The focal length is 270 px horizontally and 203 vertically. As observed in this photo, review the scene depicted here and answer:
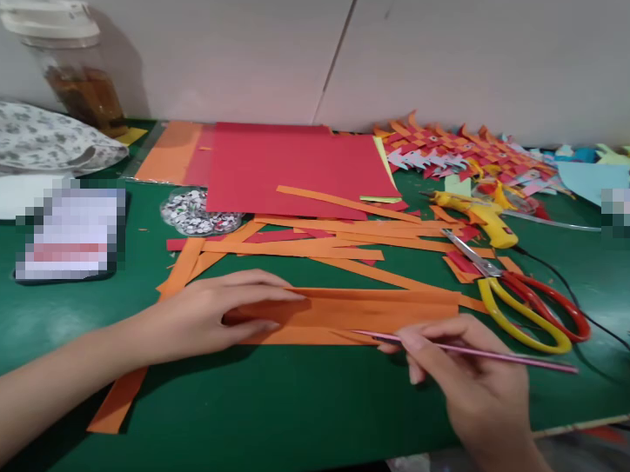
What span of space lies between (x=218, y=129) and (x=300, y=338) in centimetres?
45.7

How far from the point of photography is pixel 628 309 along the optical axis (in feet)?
1.258

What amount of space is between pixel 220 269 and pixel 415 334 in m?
0.187

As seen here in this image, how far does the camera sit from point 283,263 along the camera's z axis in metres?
0.295

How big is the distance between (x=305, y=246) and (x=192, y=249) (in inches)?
4.99

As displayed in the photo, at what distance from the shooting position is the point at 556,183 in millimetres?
574

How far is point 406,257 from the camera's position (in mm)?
347

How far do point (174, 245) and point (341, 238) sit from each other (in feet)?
0.640

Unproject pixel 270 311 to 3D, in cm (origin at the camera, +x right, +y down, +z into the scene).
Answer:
(-4.1, 8.9, 23.8)

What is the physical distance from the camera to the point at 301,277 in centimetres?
28.7

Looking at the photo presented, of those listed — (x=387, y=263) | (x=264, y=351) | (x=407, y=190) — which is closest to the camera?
(x=264, y=351)

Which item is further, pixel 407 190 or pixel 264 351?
pixel 407 190

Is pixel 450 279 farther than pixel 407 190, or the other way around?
pixel 407 190

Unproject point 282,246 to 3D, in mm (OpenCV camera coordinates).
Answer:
(-39, 16, 309)

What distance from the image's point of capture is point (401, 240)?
0.362 meters

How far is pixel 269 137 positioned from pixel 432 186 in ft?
0.989

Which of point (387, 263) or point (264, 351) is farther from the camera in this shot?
point (387, 263)

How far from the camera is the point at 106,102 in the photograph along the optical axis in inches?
13.70

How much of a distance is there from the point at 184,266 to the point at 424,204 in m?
0.359

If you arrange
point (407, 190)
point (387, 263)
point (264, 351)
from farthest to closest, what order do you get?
1. point (407, 190)
2. point (387, 263)
3. point (264, 351)

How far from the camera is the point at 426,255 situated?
0.358 meters

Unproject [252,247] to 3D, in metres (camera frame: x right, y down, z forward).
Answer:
(-0.072, 0.017, 0.299)

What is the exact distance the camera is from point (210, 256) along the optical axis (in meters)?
0.277
